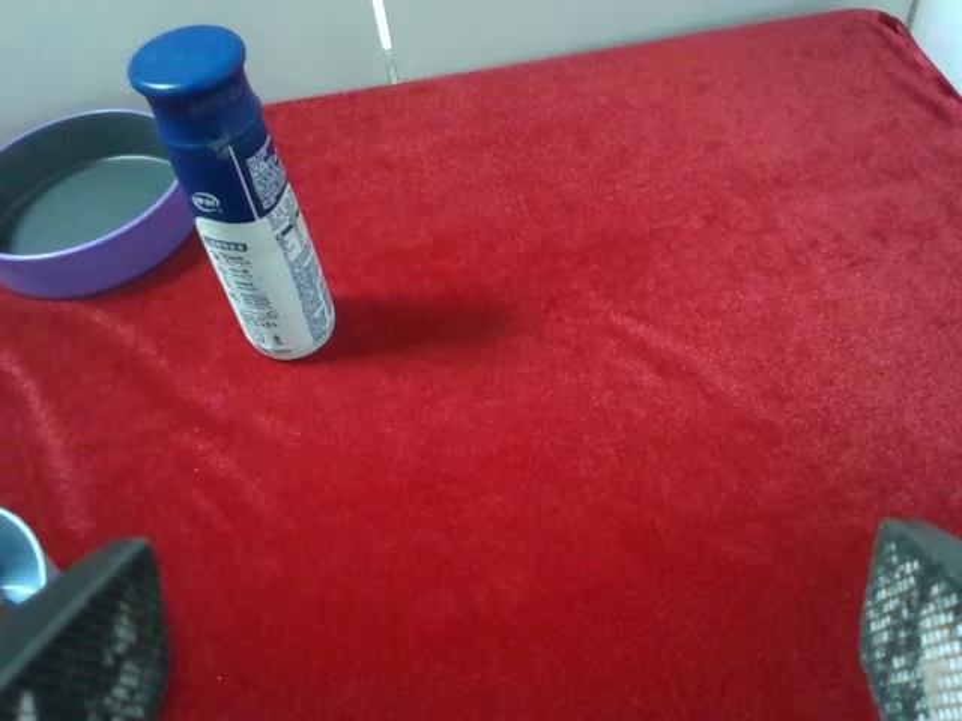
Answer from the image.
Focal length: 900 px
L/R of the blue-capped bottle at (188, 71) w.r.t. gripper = left
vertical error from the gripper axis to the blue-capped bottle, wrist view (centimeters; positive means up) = +4.3
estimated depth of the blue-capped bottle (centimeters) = 37.0
